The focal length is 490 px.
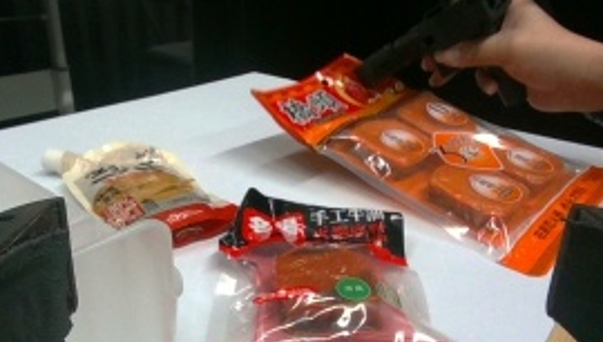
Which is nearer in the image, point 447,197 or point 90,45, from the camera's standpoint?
point 447,197

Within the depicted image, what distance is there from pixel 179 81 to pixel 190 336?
2.692 metres

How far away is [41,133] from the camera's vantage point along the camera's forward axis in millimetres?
471

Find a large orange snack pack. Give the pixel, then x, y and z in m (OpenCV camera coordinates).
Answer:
[450, 157], at (0.120, -0.010, 0.405)

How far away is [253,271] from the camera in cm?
26.3

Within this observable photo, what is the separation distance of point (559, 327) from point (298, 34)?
54.48 inches

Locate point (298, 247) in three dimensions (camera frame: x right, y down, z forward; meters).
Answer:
(-0.002, 0.043, 0.274)

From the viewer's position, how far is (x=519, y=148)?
428 millimetres

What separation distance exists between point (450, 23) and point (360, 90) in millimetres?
100

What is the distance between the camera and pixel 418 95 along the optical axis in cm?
49.2

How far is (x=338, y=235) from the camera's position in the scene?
11.88 inches

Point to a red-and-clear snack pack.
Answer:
(329, 291)

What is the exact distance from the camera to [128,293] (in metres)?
0.151

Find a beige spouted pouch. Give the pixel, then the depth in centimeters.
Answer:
[128,186], 33.4 centimeters

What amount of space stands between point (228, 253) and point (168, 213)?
2.10 inches

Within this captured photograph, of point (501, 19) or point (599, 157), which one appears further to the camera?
point (599, 157)

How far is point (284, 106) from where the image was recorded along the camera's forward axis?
431mm

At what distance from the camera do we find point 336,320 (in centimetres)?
21.9

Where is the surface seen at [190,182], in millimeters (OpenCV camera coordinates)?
(-85, 9, 367)

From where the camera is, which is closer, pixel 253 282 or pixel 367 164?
pixel 253 282
